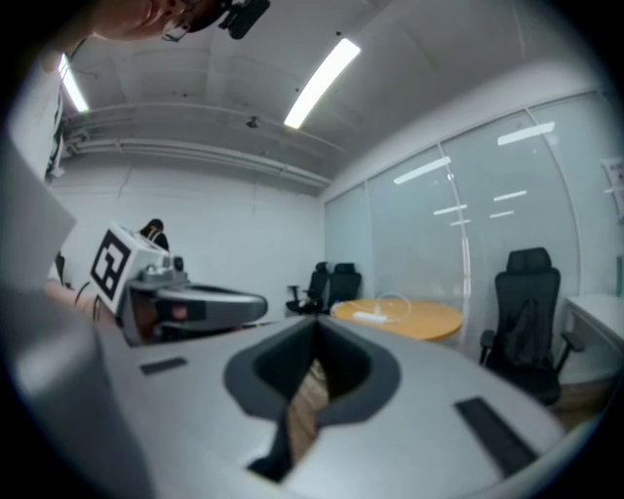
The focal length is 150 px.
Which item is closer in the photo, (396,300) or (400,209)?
(396,300)

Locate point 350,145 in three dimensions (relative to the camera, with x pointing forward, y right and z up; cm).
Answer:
(229.8, 61.8, 179.2)

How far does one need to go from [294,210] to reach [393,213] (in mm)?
1786

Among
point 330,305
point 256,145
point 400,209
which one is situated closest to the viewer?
point 400,209

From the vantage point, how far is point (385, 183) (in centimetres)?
172.6

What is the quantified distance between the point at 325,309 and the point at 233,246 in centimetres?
179.0

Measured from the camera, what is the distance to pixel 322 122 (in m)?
2.142

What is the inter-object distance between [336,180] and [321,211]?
0.682m

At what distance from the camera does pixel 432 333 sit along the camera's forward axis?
591mm

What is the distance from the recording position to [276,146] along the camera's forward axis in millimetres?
2527

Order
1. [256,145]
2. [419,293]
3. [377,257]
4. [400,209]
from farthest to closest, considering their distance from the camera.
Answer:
1. [256,145]
2. [377,257]
3. [400,209]
4. [419,293]

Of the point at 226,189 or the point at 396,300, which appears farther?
the point at 226,189

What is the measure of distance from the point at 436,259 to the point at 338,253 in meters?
1.476

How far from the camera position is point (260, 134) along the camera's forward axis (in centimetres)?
205.1

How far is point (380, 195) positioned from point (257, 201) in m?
1.999

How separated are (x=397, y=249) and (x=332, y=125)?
2401 millimetres

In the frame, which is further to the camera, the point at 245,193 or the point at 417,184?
the point at 245,193

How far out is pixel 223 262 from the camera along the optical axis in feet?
6.814

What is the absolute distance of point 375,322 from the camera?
2.714 ft

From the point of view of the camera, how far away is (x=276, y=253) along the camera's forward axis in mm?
2507

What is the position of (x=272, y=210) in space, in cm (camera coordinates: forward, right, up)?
(255.9, -78.6, 64.8)

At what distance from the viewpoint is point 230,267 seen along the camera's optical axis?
212.0 cm

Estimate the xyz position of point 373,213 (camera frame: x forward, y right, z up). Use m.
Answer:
(1.886, 0.783, 0.430)
